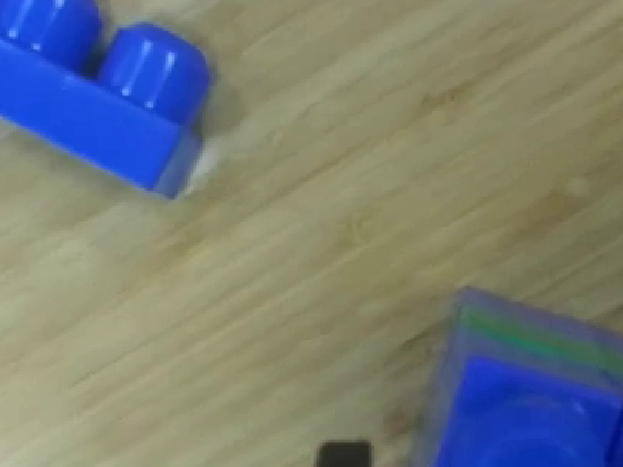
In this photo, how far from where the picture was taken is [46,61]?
292 millimetres

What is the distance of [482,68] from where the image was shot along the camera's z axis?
306mm

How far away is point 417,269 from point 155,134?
81mm

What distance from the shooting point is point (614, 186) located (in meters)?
0.30

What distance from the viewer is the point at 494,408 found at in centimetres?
18.9

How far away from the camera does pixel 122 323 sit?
32.7 centimetres

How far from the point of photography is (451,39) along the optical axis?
12.06 inches

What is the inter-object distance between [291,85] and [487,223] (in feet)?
0.22

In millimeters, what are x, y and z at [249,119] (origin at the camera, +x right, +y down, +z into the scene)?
(-16, -31, 316)

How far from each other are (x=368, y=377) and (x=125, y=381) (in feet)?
0.23

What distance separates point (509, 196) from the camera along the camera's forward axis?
0.31 metres

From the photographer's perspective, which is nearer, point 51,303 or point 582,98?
point 582,98

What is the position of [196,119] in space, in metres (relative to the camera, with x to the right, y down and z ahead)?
(-0.031, -0.031, 0.318)

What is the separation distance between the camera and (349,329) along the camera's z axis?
0.32m

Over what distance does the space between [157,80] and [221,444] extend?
0.349 feet

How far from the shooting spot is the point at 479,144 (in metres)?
0.31

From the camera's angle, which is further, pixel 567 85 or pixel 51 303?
pixel 51 303

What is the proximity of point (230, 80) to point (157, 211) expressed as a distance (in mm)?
42

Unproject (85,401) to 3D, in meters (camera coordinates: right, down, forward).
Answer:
(-0.066, 0.050, 0.330)

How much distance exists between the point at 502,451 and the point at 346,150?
14.7cm
